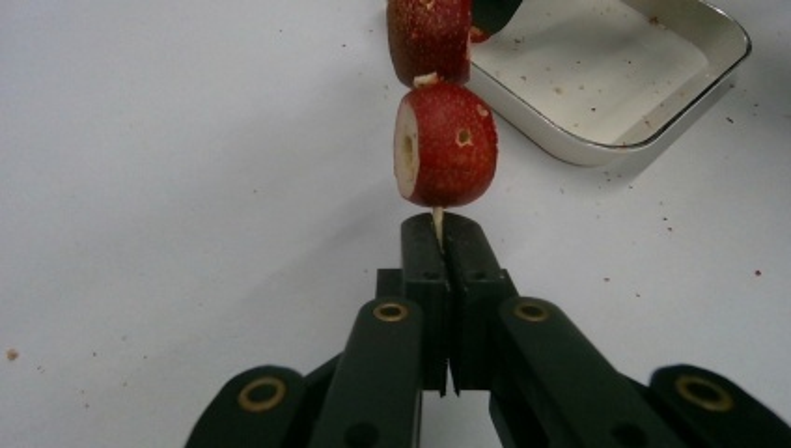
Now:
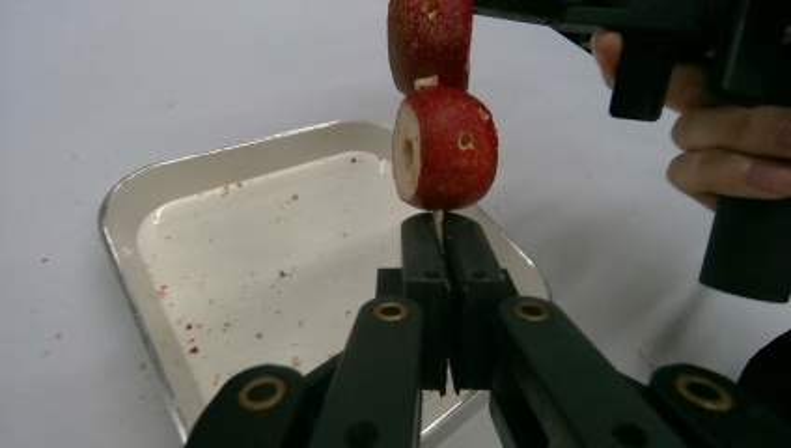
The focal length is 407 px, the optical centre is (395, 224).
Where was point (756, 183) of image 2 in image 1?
out of view
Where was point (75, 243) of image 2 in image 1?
[355, 34]
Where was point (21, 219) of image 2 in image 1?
[308, 22]
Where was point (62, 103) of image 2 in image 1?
out of view
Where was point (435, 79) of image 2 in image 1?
moved
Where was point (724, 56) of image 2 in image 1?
moved
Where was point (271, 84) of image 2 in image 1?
out of view
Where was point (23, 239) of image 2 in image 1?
[320, 34]
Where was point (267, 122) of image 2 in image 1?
out of view
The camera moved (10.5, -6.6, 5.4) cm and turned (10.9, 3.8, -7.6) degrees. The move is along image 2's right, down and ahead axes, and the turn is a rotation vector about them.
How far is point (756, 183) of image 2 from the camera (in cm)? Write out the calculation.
In image 1: out of view, so can't triangulate
Depth by eye: about 12.0 cm
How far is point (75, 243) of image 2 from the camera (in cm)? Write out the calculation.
In image 1: (355, 34)
Lens distortion: small
Corrected for the turn = (355, 34) rotated by (-10.9, -3.8, 7.6) degrees = (350, 115)
Disparity in x = 350 - 75 = 275 px
Pixels from centre = 350 - 395 = -45 px
Depth = (focal length * move right - pixels from centre * move ahead) / disparity = (407 * 10.5 - (-45) * 5.4) / 275 = (4273.5 - (-243)) / 275 = 4516.5 / 275 = 16.4 cm
